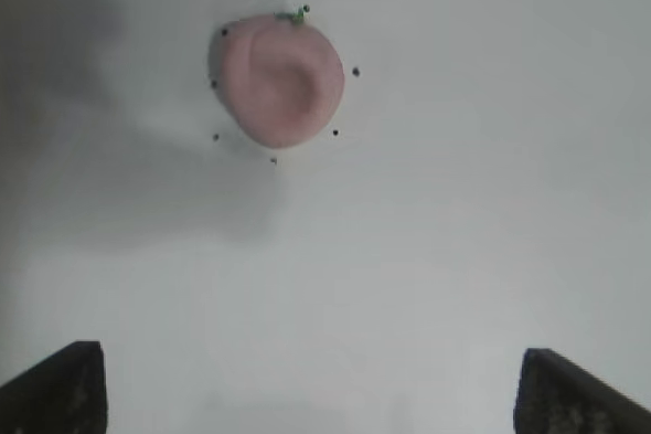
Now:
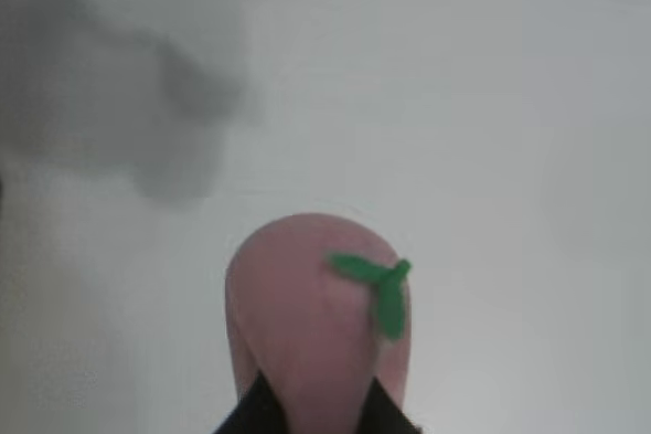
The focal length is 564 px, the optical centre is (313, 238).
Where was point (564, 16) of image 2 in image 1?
out of view
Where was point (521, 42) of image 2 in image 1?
out of view
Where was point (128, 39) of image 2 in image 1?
out of view
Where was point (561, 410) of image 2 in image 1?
[440, 4]
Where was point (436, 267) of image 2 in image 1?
out of view
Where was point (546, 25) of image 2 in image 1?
out of view
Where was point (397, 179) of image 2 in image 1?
out of view
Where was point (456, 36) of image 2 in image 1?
out of view
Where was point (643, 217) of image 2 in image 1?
out of view
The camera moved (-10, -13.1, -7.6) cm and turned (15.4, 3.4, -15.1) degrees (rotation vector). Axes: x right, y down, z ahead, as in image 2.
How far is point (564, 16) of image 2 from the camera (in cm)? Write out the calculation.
In image 1: out of view, so can't triangulate
Estimated depth ≈ 42.3 cm
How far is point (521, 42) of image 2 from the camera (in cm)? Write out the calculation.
In image 1: out of view, so can't triangulate
Estimated depth ≈ 41.6 cm
